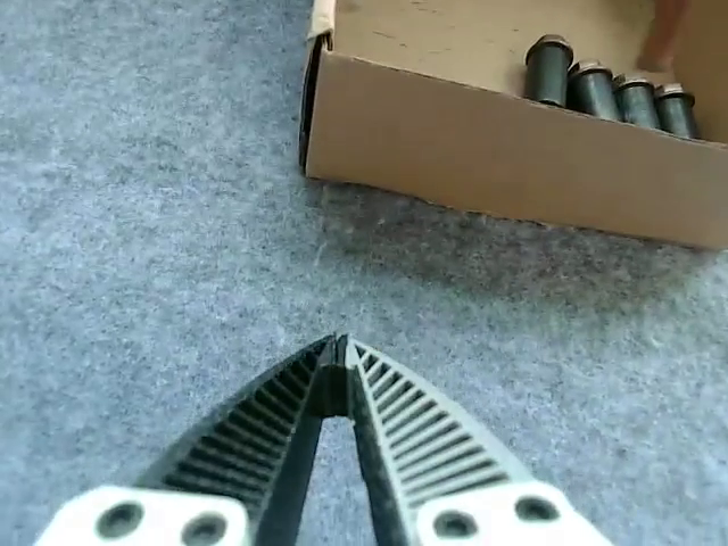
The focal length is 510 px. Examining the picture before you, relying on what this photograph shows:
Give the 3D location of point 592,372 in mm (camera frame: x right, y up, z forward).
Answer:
(82, -35, 183)

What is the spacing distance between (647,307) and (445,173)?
0.315 feet

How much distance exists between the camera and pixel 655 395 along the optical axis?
18.4 centimetres

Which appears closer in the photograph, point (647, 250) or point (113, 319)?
point (113, 319)

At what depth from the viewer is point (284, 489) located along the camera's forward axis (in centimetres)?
9.0

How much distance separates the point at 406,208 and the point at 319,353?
0.297ft

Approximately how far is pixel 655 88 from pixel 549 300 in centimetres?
11.6

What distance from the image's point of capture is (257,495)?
0.265 feet

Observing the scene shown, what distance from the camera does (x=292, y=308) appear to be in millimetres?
174

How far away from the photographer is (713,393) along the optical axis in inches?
7.40

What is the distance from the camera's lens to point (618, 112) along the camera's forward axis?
221mm

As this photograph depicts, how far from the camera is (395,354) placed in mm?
174

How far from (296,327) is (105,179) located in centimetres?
8.7

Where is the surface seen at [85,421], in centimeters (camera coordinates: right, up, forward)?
(-8.0, -4.3, 14.9)

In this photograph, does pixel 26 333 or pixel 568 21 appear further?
pixel 568 21

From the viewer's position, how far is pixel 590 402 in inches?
7.03

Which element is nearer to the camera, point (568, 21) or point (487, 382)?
point (487, 382)

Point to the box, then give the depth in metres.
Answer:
[490, 148], 0.165 metres
